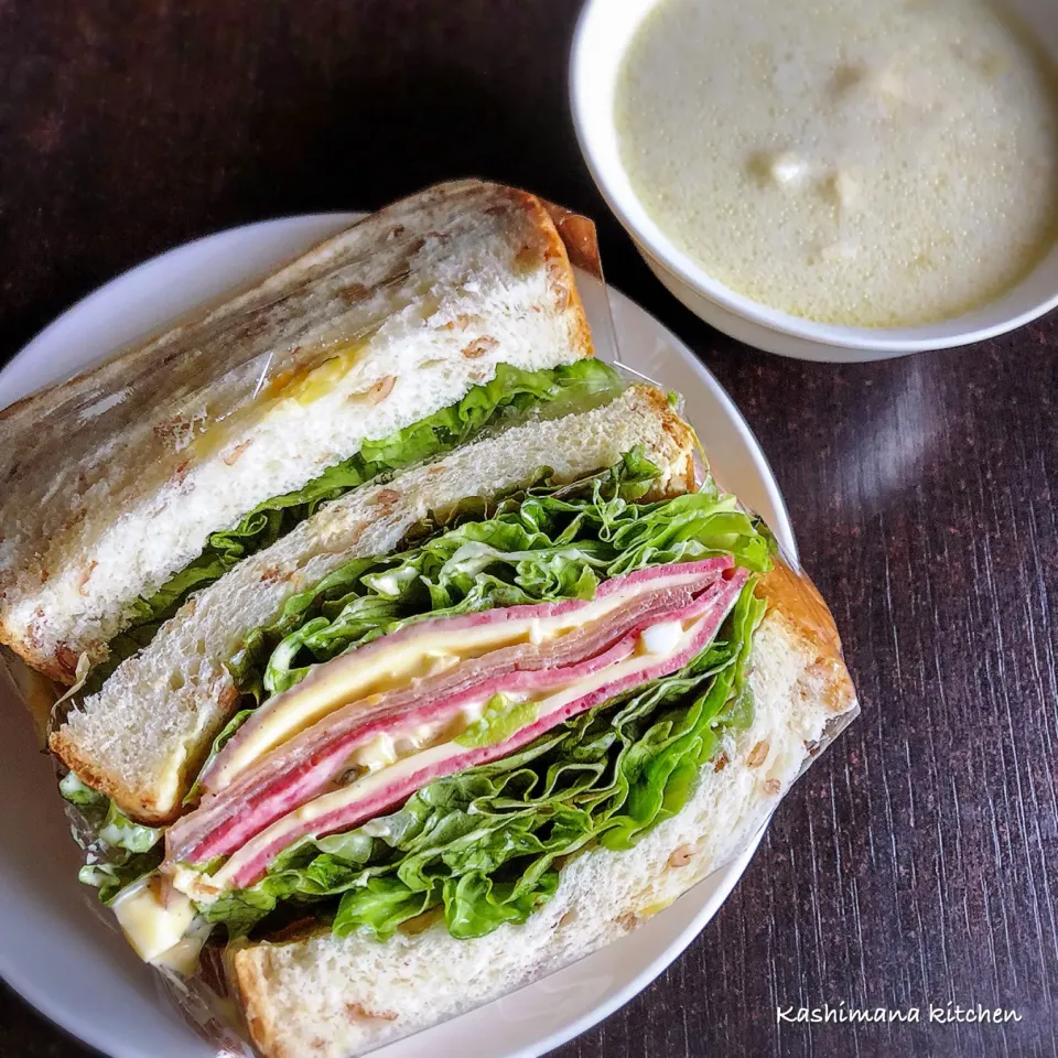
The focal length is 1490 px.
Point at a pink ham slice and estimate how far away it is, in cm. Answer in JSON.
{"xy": [356, 726], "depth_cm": 24.6}
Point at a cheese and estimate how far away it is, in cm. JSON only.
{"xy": [436, 754], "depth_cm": 24.6}
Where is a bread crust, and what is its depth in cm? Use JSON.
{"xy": [311, 567], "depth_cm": 25.8}
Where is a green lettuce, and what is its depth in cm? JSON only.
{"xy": [519, 811], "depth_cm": 24.6}
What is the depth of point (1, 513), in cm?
27.1
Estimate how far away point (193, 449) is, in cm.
26.1
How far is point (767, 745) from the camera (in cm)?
26.6
